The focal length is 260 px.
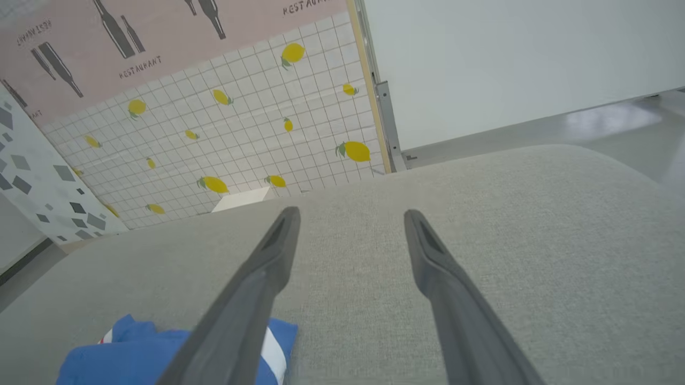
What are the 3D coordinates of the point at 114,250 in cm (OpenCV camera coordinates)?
(-44.8, 11.7, 50.2)

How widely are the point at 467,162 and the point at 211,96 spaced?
2.695 ft

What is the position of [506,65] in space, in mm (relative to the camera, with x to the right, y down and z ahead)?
(575, -444, 926)

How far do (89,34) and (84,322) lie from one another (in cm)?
90.6

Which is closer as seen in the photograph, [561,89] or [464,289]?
[464,289]

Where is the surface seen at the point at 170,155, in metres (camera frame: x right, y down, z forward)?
(-0.665, -0.136, 1.003)

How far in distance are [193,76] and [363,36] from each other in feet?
1.803

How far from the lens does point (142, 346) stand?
0.815 ft

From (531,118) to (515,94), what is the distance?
0.130 meters

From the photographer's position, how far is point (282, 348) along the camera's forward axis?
221mm

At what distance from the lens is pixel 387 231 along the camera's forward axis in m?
0.319

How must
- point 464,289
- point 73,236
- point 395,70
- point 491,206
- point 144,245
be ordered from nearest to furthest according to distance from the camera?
1. point 464,289
2. point 491,206
3. point 144,245
4. point 395,70
5. point 73,236

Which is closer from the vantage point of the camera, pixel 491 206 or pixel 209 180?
pixel 491 206

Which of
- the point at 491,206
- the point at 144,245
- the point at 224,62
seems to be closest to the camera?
the point at 491,206

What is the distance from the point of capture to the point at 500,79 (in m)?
0.952

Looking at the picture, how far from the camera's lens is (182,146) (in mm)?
978

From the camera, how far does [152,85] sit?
0.856 metres

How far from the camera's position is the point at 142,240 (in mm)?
499

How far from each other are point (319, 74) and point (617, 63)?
1.053m

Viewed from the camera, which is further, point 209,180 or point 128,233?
point 209,180

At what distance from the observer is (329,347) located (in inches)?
8.78

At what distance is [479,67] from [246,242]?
978 mm

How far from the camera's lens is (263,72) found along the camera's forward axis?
2.691 ft
